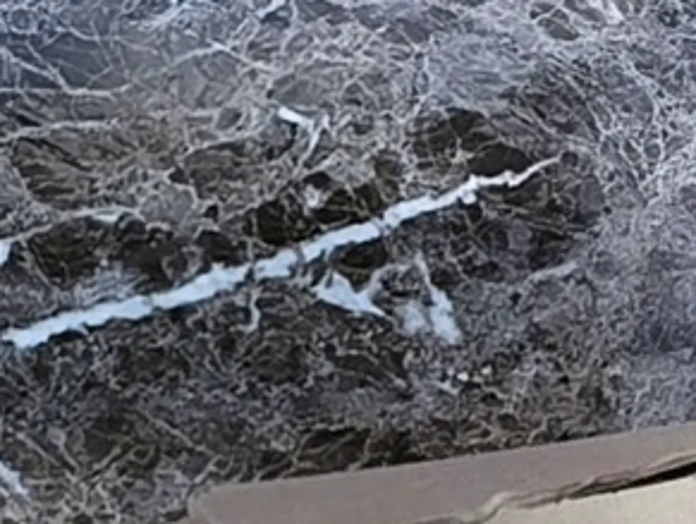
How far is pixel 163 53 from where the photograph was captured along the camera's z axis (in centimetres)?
23.5

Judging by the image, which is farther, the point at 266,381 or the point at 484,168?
the point at 484,168

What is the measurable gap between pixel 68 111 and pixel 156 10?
0.144 feet

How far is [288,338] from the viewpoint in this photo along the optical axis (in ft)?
0.723

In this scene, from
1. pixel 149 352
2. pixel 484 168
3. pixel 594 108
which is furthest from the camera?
pixel 594 108

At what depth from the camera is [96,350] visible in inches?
8.08

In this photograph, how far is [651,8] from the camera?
297 mm

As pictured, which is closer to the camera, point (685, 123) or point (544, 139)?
point (544, 139)

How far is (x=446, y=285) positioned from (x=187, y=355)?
0.252 ft

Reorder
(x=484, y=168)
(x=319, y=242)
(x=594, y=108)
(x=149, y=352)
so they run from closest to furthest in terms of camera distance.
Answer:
1. (x=149, y=352)
2. (x=319, y=242)
3. (x=484, y=168)
4. (x=594, y=108)

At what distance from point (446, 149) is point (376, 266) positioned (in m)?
0.046

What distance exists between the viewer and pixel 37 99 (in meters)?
0.220

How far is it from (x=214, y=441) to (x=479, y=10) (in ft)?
0.549

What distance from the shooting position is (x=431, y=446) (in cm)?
22.3

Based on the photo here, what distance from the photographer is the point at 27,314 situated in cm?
20.3

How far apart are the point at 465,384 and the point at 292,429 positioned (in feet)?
0.167

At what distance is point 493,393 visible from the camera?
23.2 cm

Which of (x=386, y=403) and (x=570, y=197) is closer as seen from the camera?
(x=386, y=403)

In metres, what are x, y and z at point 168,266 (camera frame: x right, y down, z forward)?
(-0.048, 0.002, 0.217)

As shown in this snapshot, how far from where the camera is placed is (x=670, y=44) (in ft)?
0.965

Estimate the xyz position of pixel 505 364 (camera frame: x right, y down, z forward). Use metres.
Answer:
(0.046, 0.030, 0.236)

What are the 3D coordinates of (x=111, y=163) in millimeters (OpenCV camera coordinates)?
(-66, -27, 221)

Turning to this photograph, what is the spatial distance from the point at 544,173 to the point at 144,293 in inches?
5.14
